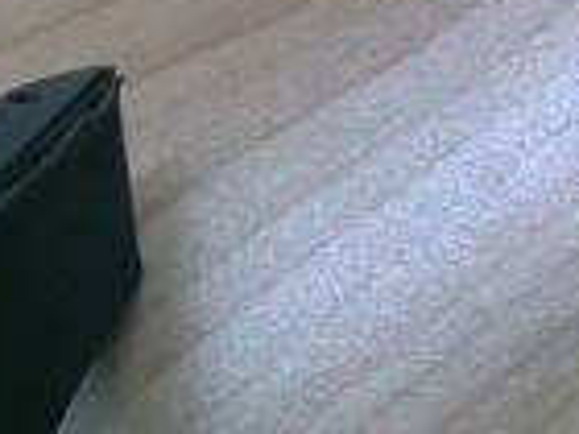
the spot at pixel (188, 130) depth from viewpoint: 11 cm
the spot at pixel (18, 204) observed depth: 7 cm
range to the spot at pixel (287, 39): 11 cm
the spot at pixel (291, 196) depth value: 11 cm
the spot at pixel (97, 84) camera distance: 9 cm
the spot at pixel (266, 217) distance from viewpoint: 11 cm
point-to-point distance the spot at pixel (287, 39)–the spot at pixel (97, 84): 3 cm
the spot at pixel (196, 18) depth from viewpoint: 12 cm
